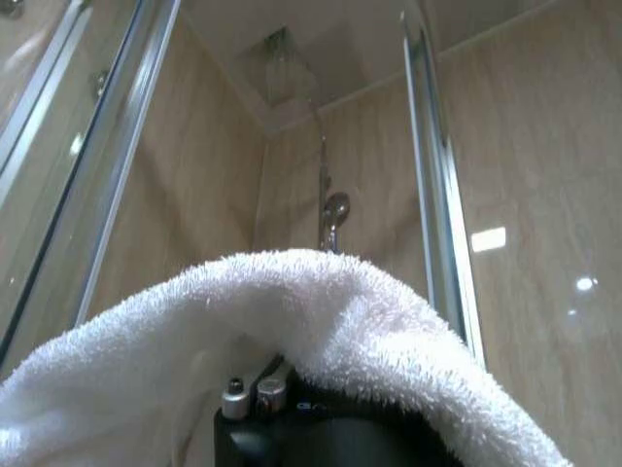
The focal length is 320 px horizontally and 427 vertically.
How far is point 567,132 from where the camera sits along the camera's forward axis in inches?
38.39

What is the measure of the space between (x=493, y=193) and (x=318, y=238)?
24.68 inches

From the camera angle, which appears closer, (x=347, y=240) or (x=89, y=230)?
(x=89, y=230)

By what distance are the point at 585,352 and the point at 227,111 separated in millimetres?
1393

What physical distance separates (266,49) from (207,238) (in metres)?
0.558

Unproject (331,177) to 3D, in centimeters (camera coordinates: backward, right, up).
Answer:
(-137.3, 6.9, 18.7)

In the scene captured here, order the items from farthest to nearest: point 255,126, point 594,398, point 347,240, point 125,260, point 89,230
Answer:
point 255,126 → point 347,240 → point 125,260 → point 594,398 → point 89,230

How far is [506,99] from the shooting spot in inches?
43.79

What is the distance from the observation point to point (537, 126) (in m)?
1.026

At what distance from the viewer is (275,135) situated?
65.42 inches

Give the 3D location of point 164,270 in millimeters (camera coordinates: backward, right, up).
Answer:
(-1025, -492, -88)

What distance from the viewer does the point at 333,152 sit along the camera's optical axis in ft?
4.666

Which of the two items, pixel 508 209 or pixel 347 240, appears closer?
pixel 508 209

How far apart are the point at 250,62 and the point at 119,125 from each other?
0.664m

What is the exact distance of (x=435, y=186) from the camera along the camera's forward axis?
2.179 feet

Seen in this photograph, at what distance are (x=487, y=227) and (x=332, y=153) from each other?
68.4 centimetres

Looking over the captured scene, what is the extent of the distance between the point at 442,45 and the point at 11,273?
1446 mm

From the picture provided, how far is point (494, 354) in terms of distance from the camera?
2.800 feet

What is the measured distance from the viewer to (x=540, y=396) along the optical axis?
0.771 meters

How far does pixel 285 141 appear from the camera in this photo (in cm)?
161.2

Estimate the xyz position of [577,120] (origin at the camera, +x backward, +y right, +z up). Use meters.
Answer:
(-0.973, 0.803, 0.263)

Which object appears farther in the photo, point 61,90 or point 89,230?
point 61,90

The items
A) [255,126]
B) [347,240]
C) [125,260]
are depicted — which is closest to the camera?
[125,260]
